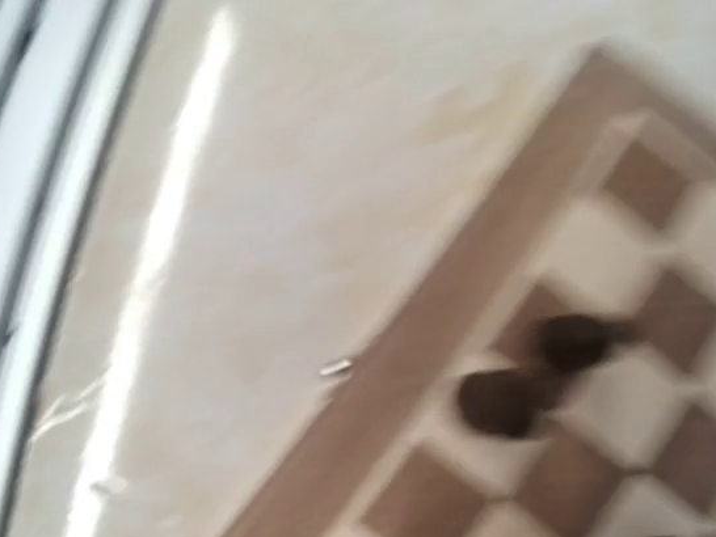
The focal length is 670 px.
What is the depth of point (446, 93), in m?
0.230
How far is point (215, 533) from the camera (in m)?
0.209
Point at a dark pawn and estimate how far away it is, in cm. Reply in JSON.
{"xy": [575, 341], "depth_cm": 18.8}
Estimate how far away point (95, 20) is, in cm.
23.4
